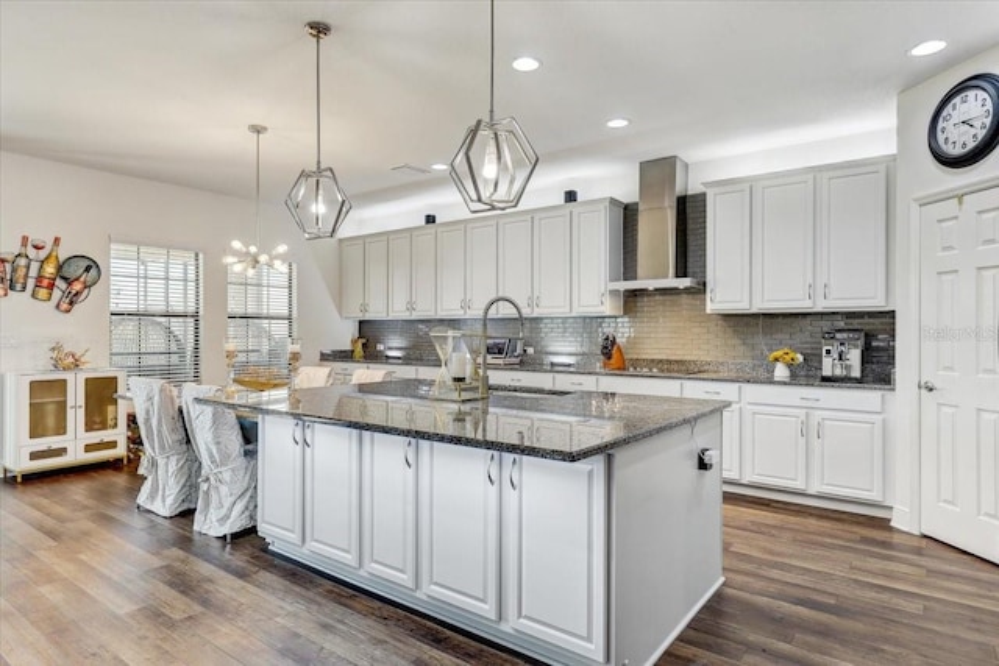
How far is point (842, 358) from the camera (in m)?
4.383
